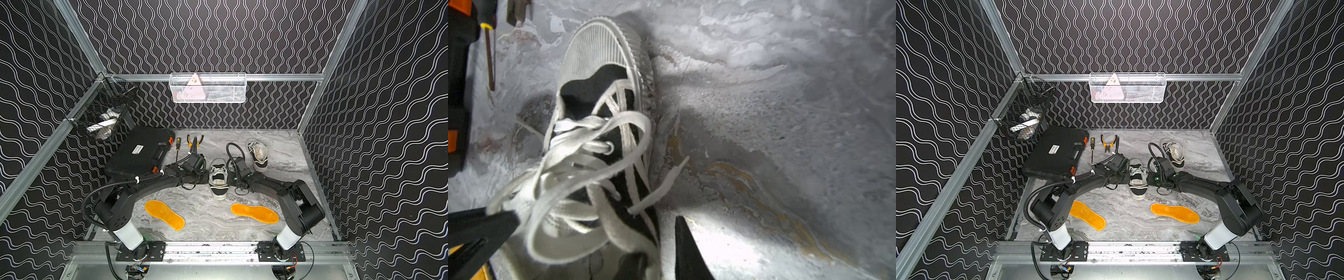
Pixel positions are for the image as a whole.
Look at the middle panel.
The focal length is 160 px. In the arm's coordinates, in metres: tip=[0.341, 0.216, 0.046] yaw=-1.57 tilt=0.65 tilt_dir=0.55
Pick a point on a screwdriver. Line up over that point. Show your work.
Screwdriver: pixel (490, 55)
Spot straight below the gripper: (682, 206)
Error right in the picture ~ -0.330 m
Error up in the picture ~ 0.188 m
Picture right, in the arm's axes = (cos(yaw), sin(yaw)) = (cos(-1.57), sin(-1.57)) = (0.001, -1.000)
Picture up, in the arm's axes = (-sin(yaw), cos(yaw)) = (1.000, 0.001)
Move = error right * picture right + error up * picture up = -0.330 * (0.001, -1.000) + 0.188 * (1.000, 0.001) = (0.188, 0.330) m
Target = tip + move = (0.341, 0.216) + (0.188, 0.330) = (0.529, 0.546) m
Distance to move = sqrt(0.188**2 + 0.330**2) = 0.380 m
Lined up before the move (within 0.02 m)? 0.380 >= 0.02, so no
